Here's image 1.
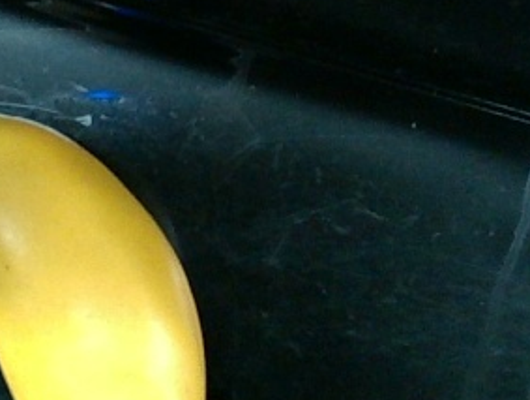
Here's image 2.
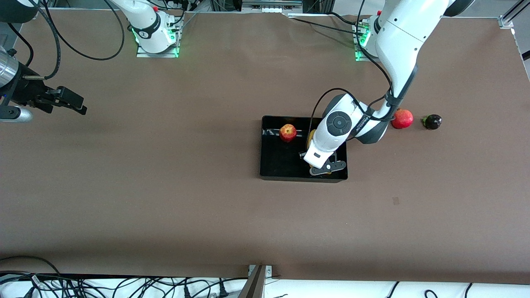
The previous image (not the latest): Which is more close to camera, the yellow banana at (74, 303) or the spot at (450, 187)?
the yellow banana at (74, 303)
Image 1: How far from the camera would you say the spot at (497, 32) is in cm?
10.5 cm
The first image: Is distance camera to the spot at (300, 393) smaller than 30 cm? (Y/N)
Y
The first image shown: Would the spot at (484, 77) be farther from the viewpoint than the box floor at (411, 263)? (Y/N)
N
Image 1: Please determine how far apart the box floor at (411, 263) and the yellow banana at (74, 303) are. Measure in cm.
8.7 cm
